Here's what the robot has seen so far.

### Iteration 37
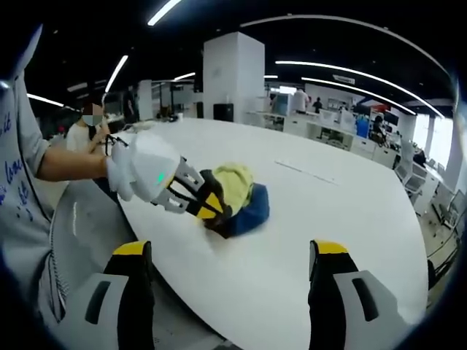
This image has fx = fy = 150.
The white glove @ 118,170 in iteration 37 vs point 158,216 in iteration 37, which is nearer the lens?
The white glove @ 118,170 in iteration 37
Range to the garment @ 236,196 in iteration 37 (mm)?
353 mm

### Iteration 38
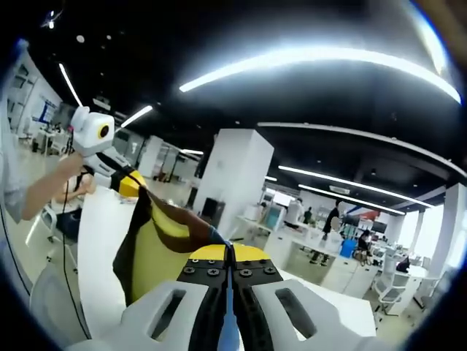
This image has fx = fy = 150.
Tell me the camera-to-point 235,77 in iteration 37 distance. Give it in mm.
2592 mm
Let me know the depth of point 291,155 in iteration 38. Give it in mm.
4138 mm

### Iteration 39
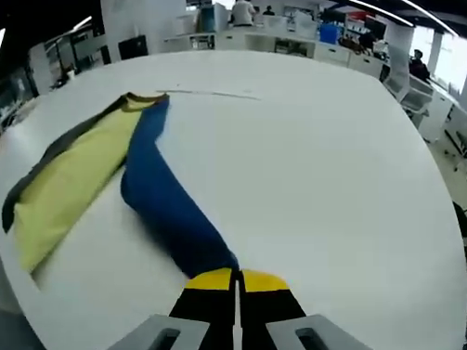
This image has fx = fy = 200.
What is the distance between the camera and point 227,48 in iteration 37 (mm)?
2388 mm
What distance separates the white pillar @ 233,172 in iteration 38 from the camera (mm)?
3178 mm
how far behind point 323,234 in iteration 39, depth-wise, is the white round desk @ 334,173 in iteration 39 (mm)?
60 mm
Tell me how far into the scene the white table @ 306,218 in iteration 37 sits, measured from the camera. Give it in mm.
344 mm
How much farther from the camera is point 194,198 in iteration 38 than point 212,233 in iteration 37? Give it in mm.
3469 mm
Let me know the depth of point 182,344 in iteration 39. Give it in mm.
45 mm
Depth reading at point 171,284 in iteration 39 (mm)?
155 mm
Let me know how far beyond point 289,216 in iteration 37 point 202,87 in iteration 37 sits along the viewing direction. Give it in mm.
2927 mm
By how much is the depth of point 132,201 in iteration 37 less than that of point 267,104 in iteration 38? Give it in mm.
2172 mm
